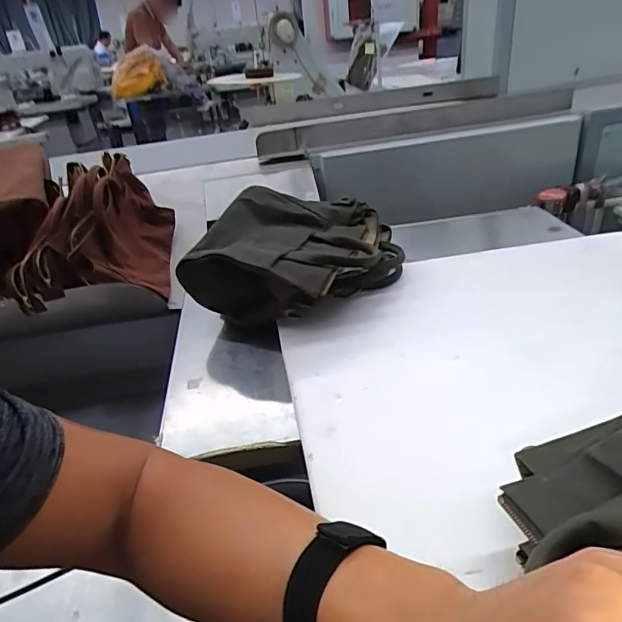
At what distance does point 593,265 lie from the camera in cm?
66.5

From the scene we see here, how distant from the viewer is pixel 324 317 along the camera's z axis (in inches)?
24.22

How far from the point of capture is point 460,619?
0.19 metres

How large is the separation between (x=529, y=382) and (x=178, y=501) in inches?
14.12

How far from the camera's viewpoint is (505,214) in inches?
34.86

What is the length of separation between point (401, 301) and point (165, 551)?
434 mm

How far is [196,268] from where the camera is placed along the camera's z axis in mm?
587

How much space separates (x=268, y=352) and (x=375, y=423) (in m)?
0.19

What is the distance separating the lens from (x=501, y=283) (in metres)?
0.64

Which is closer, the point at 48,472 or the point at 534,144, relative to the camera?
the point at 48,472

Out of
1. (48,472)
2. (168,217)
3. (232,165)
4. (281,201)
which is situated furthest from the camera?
(232,165)

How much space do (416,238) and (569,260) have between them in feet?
0.90

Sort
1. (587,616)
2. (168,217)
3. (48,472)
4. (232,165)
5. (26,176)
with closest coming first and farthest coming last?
(587,616) < (48,472) < (26,176) < (168,217) < (232,165)

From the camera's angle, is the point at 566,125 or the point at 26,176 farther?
the point at 566,125

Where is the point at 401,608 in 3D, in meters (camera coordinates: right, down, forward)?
(0.040, 0.131, 0.210)

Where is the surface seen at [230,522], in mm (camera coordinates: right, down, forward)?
(-49, 128, 288)

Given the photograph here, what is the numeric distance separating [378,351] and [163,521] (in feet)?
1.06

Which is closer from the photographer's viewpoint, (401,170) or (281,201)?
(281,201)

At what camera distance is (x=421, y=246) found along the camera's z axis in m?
0.88

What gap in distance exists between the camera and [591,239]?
735mm

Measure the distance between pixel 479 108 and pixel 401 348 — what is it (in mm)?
999

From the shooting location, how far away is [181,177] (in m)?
1.17

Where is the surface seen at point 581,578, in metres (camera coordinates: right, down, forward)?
(0.089, 0.088, 0.157)
